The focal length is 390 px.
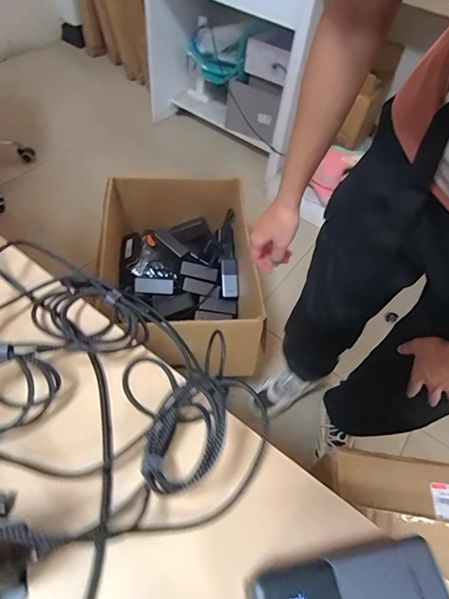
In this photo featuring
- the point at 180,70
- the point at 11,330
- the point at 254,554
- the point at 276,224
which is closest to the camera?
the point at 254,554

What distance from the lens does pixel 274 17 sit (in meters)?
1.42

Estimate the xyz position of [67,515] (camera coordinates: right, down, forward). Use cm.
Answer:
(-12.6, 17.3, 31.1)

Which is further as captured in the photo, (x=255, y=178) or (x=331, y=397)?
(x=255, y=178)

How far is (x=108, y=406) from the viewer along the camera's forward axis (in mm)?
364

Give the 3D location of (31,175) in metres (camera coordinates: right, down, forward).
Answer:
(-0.864, -0.556, 1.734)

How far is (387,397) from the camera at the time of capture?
3.100 ft

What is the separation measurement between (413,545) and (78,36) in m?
2.91

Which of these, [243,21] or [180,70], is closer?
[243,21]

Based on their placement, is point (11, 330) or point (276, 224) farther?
point (276, 224)

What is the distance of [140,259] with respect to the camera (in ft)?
4.23

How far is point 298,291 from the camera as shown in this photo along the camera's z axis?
144.3 centimetres

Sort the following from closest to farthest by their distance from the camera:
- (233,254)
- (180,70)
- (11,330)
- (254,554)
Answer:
(254,554)
(11,330)
(233,254)
(180,70)

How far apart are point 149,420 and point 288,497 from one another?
137mm

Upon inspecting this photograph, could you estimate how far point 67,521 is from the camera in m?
0.31

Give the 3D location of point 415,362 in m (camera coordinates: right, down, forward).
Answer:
(0.284, 0.093, 0.575)

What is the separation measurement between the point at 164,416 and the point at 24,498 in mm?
128

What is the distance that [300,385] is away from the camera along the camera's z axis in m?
1.08

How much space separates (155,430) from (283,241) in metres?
0.39

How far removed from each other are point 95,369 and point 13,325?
0.360ft

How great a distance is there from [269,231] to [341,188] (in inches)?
5.67

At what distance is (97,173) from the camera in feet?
6.36

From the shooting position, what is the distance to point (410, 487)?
26.56 inches
